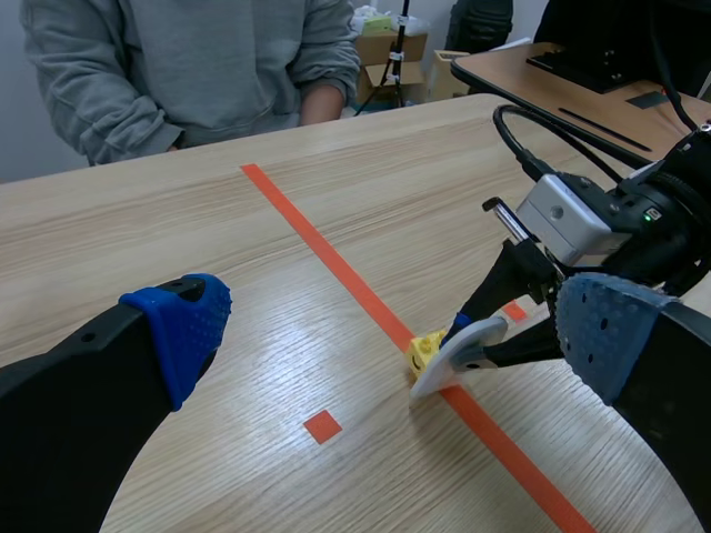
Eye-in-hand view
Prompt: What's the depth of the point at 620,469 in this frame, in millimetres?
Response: The point at 620,469 sits 315 mm from the camera.

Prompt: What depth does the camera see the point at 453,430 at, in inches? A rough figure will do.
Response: Along the camera's viewing axis, the point at 453,430 is 13 in out.

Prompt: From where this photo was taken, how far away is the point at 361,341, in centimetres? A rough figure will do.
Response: The z-distance from the camera to the point at 361,341 is 37 cm.

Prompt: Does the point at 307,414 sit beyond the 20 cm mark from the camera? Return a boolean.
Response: true

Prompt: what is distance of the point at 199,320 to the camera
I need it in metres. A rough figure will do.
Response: In camera coordinates, the point at 199,320 has a depth of 0.10 m.

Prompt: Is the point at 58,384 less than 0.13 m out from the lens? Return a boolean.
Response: true

